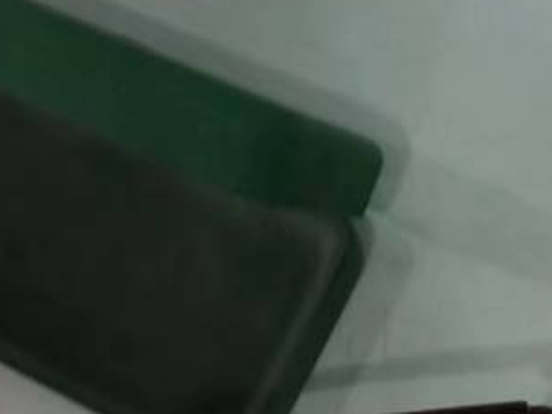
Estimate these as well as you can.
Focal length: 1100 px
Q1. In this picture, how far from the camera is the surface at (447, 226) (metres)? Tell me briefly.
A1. Seen from the camera, the surface at (447, 226) lies at a depth of 0.264 metres.

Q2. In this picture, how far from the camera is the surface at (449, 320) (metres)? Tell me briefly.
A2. Seen from the camera, the surface at (449, 320) lies at a depth of 0.257 metres.

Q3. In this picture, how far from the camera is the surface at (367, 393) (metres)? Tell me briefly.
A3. Seen from the camera, the surface at (367, 393) lies at a depth of 0.256 metres.

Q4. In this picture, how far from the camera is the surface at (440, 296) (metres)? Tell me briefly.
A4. Seen from the camera, the surface at (440, 296) lies at a depth of 0.259 metres.

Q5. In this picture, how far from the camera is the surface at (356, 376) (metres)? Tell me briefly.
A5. Seen from the camera, the surface at (356, 376) lies at a depth of 0.258 metres.

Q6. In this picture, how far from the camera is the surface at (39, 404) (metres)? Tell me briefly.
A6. Seen from the camera, the surface at (39, 404) lies at a depth of 0.274 metres.

